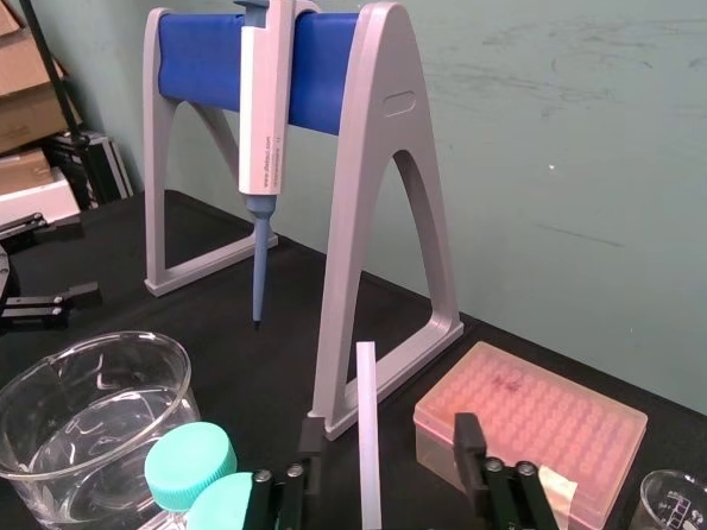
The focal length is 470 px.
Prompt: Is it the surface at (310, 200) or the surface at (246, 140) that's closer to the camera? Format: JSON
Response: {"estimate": "surface at (246, 140)"}

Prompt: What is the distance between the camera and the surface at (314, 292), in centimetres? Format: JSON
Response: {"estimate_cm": 50.2}

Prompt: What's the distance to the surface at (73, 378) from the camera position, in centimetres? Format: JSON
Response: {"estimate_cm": 26.2}

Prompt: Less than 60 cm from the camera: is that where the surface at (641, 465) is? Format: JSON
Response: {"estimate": true}

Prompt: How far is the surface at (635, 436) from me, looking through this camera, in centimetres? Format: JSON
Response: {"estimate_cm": 26.3}

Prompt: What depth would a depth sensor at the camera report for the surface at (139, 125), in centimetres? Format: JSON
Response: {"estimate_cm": 140.3}

